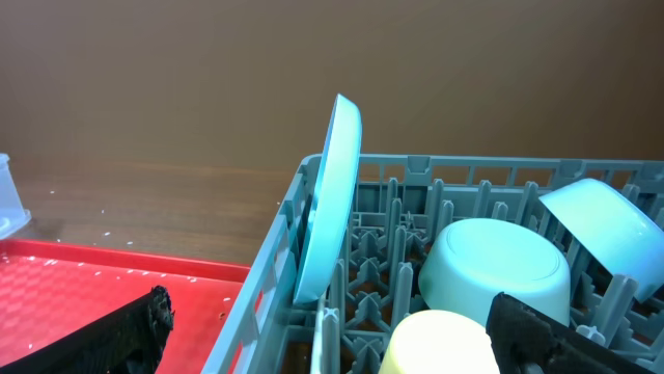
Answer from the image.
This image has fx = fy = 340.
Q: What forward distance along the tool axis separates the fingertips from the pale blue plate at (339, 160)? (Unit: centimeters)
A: About 11.4 centimeters.
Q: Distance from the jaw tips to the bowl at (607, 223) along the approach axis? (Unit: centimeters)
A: About 16.6 centimeters.
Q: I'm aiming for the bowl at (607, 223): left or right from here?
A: Right.
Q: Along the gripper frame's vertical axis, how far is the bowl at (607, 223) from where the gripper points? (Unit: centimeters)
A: Down: 7.1 centimeters.
